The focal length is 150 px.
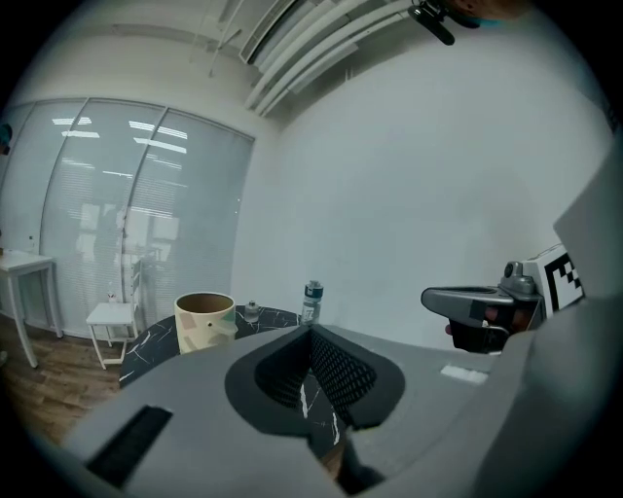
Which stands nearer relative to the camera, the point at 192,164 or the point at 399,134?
the point at 399,134

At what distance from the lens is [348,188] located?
0.806 meters

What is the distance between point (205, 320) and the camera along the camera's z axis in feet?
0.966

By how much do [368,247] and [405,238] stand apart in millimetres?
177

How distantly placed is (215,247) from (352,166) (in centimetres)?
139.8

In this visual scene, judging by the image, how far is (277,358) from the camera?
68 millimetres

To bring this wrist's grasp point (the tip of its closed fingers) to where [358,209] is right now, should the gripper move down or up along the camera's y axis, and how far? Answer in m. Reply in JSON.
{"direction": "up", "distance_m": 0.266}

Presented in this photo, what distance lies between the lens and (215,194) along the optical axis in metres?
1.274

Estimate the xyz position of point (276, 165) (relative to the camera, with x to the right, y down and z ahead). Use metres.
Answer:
(-0.380, -0.929, 1.474)

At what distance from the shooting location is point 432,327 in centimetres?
43.1

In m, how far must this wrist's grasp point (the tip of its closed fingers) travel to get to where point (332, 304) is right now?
0.736

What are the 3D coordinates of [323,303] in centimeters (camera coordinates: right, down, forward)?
(7.2, 32.1, 83.4)

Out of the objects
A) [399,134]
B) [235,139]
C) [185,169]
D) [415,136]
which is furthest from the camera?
[235,139]

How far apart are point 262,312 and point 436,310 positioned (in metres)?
0.802

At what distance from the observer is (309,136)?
1157 mm

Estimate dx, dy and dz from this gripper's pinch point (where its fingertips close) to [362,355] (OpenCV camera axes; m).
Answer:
(0.017, -0.001, -0.048)

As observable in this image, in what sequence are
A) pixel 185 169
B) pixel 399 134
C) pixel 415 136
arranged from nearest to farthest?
pixel 415 136, pixel 399 134, pixel 185 169

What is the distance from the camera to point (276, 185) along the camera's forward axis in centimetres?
139.8

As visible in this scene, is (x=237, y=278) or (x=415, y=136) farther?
(x=237, y=278)

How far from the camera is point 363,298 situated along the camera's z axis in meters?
0.668

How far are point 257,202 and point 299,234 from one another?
0.819 m

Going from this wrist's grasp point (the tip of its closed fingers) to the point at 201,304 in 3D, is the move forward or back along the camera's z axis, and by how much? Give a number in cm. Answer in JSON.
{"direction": "forward", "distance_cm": 30.7}

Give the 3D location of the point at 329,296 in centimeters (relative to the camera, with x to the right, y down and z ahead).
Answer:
(10.3, 26.7, 81.4)

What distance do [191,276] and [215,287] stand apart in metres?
0.267

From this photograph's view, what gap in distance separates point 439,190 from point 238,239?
1.611 m

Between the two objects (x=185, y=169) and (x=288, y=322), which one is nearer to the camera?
(x=288, y=322)

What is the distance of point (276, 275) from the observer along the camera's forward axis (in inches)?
46.87
